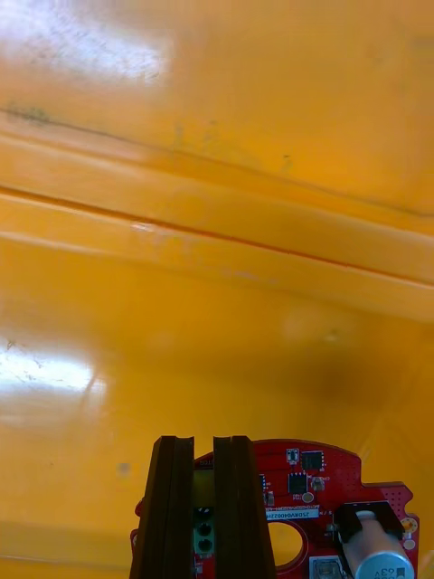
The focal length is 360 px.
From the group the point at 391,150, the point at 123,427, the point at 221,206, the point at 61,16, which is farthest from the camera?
the point at 123,427

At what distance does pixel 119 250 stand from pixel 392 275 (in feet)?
0.30

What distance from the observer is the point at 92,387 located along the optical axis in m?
0.21

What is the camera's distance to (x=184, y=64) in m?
0.15

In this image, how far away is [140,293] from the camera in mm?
188

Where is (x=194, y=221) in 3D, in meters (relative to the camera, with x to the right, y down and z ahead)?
(-0.004, -0.019, 0.111)

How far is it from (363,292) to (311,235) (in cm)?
2.9

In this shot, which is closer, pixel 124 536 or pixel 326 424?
pixel 326 424

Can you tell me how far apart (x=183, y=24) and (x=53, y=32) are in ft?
0.18

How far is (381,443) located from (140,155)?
0.739ft

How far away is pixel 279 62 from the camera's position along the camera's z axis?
152 mm

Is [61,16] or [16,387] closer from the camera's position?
[61,16]

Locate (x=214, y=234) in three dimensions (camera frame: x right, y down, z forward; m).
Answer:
(0.002, -0.015, 0.113)

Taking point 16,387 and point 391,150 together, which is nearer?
point 391,150

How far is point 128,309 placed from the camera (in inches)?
7.51

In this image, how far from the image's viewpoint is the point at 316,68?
15.3 cm

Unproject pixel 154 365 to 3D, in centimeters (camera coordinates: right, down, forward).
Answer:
(-3.1, 4.8, 20.4)

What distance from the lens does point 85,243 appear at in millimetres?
113

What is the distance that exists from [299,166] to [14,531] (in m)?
0.31

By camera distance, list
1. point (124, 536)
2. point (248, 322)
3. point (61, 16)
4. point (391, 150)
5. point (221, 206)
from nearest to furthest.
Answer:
point (221, 206)
point (61, 16)
point (391, 150)
point (248, 322)
point (124, 536)

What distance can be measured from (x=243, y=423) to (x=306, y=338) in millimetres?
69

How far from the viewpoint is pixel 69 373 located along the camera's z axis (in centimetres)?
20.4

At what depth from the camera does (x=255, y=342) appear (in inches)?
7.89
